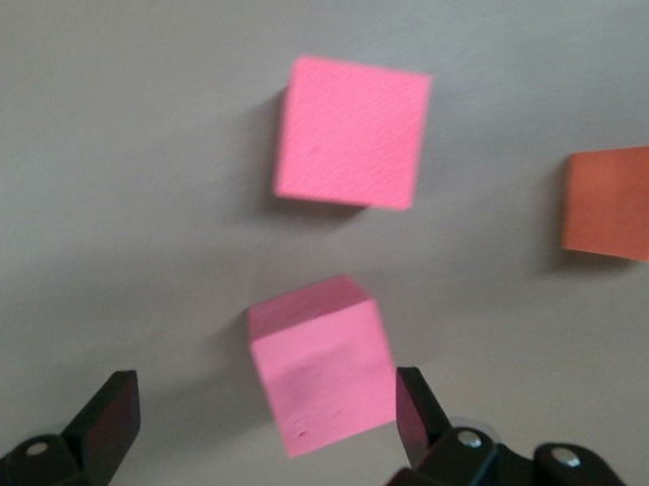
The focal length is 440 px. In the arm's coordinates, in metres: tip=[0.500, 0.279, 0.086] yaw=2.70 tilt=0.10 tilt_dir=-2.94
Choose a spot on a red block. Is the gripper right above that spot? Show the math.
Red block: pixel (321, 379)
Spot straight below the gripper: (266, 347)
Offset right in the picture ~ 0.025 m
Offset up in the picture ~ -0.015 m
Picture right, in the arm's axes = (cos(yaw), sin(yaw)) = (cos(2.70), sin(2.70)) = (-0.904, 0.427)
Picture up, in the arm's axes = (-sin(yaw), cos(yaw)) = (-0.427, -0.904)
Move = offset right * picture right + offset up * picture up = 0.025 * (-0.904, 0.427) + (-0.015) * (-0.427, -0.904) = (-0.016, 0.024) m
New position = tip + move = (0.500, 0.279) + (-0.016, 0.024) = (0.484, 0.303) m
Distance to move = sqrt((-0.016)**2 + 0.024**2) = 0.029 m
Lined up (within 0.02 m)? 0.029 >= 0.02, so no
